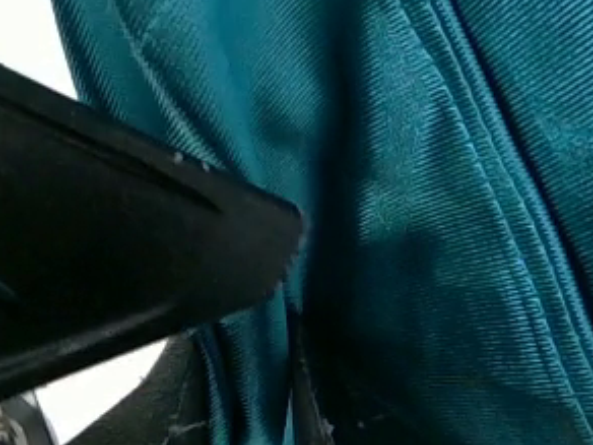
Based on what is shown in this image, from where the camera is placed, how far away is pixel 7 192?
0.271 ft

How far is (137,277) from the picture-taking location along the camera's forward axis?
0.293 ft

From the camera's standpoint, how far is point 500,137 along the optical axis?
0.367 ft

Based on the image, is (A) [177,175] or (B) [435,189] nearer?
(A) [177,175]

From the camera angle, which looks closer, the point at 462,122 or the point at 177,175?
the point at 177,175

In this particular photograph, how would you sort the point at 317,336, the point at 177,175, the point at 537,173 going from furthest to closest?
the point at 317,336
the point at 537,173
the point at 177,175

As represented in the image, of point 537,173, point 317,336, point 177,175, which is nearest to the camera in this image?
point 177,175

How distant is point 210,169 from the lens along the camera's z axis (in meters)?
0.090

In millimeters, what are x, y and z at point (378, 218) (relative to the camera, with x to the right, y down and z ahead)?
(13, -1, 129)

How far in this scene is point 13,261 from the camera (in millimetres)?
84

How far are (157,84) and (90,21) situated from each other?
0.58 inches

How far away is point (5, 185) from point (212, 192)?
22 millimetres

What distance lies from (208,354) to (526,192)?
0.056 meters

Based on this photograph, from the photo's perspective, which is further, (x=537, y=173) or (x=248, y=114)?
(x=248, y=114)

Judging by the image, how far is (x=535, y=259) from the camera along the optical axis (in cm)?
11.4

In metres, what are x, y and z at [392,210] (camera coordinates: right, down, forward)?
(0.015, -0.002, 0.127)

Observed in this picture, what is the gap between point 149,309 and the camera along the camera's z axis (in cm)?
9.0

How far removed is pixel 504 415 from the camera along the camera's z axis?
0.122m

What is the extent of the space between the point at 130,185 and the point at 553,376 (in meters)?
0.068

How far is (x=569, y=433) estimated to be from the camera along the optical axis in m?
0.117

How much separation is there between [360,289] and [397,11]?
4.6cm

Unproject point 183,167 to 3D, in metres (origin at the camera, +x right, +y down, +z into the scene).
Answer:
(-0.013, -0.006, 0.088)

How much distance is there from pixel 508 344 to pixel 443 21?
48 mm
